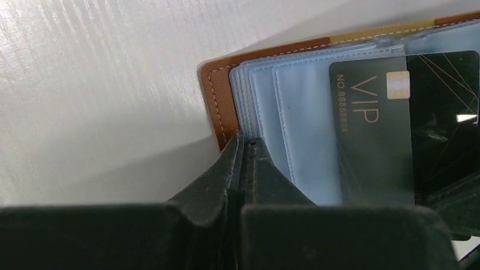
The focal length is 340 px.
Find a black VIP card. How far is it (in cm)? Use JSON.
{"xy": [405, 111], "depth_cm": 13.1}
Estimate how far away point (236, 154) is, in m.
0.116
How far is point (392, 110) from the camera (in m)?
0.132
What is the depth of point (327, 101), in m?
0.137
